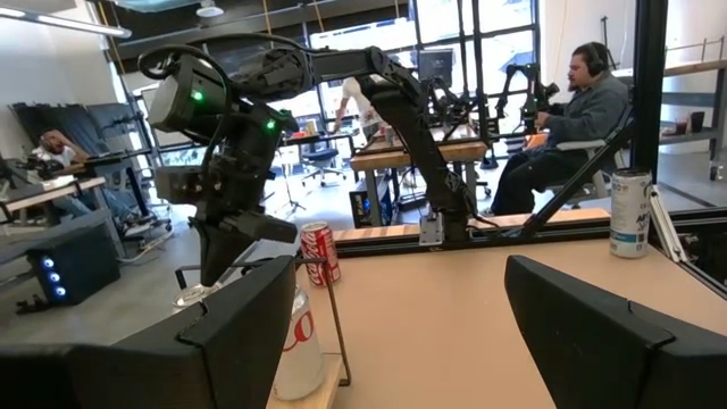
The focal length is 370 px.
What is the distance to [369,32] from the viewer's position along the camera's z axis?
3765 millimetres

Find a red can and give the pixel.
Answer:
(319, 252)

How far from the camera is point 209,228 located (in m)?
0.394

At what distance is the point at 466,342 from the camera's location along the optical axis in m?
0.528

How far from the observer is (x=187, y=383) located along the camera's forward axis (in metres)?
0.054

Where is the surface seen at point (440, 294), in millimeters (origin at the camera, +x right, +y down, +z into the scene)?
(132, 156, 660)

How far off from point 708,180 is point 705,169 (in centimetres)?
28.2

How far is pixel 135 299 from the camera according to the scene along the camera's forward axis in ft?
8.962

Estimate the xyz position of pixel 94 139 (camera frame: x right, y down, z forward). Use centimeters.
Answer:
(-280.6, -70.8, 374.7)

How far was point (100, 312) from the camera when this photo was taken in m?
2.617

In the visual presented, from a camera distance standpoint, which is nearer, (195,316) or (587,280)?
(195,316)

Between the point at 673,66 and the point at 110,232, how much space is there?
500.4 centimetres

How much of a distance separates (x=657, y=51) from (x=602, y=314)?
2.488 ft

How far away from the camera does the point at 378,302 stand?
0.668m

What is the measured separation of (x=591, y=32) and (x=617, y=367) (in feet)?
14.594

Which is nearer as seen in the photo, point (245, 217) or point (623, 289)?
point (245, 217)

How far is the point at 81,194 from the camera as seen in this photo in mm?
3216
